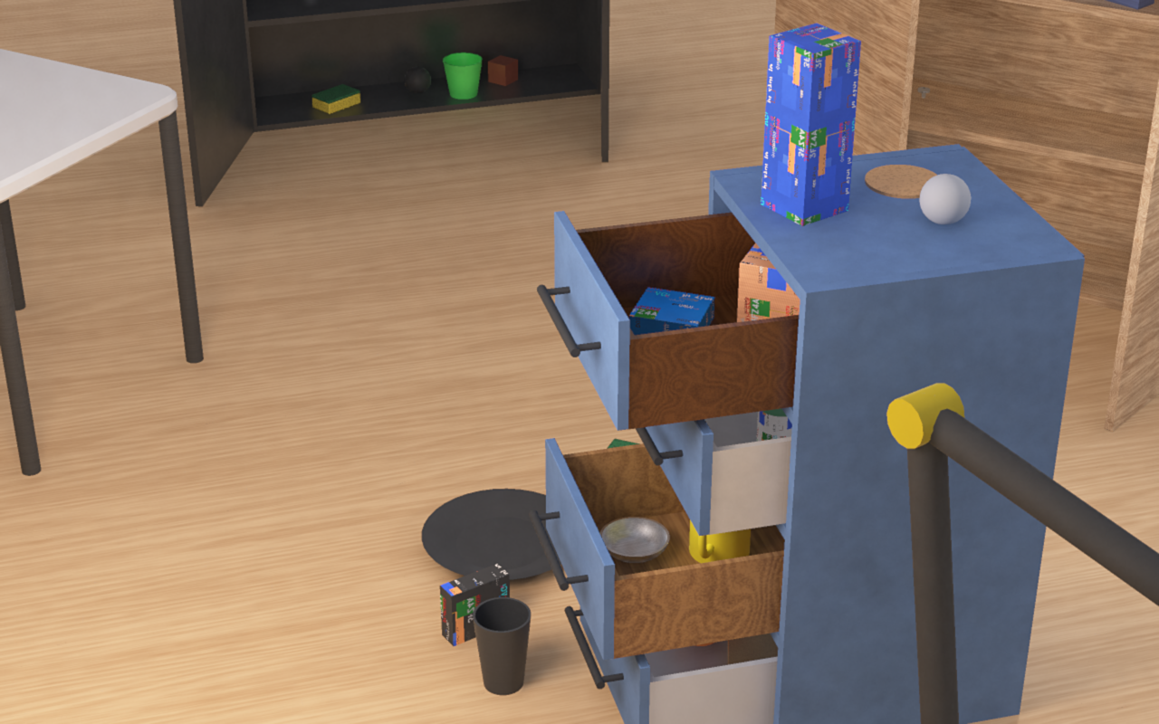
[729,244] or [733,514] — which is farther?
[729,244]

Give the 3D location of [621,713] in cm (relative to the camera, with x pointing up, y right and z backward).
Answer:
(-42.3, 5.1, -230.7)

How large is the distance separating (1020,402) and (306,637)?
3.165ft

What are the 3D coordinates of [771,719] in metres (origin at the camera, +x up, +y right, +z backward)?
(-0.423, 0.228, -2.276)

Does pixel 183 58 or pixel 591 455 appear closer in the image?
pixel 591 455

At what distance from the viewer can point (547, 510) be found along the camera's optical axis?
2372 mm

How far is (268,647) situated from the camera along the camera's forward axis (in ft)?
8.06

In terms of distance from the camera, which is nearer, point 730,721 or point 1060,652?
point 730,721

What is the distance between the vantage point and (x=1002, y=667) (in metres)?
2.29

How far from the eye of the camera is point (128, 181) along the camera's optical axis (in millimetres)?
3724

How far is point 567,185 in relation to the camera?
370.4cm

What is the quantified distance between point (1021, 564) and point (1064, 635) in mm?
302

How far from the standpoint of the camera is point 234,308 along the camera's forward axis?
10.714 feet

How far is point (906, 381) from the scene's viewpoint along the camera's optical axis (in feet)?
6.74

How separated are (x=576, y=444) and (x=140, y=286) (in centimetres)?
91.9

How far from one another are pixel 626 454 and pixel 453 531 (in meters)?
0.41

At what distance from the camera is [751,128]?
3.96 m
